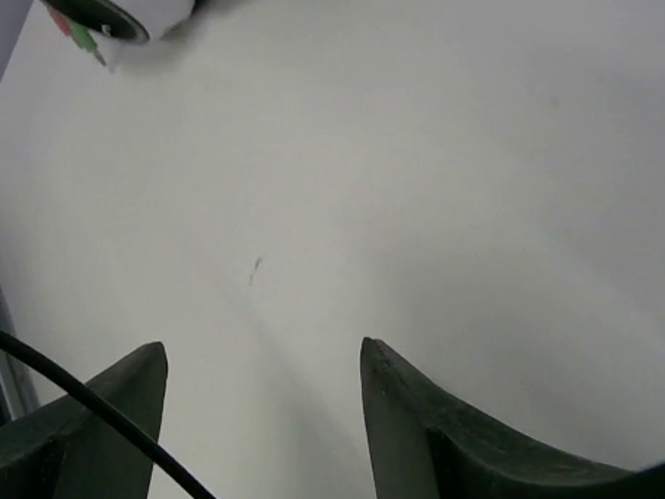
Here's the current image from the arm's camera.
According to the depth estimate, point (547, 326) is 171 millimetres from the camera.
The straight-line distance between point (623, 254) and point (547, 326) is 28 millimetres.
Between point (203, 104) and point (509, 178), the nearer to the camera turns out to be point (509, 178).
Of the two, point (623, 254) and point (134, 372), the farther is point (623, 254).
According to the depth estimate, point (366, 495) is 196 millimetres from the camera.
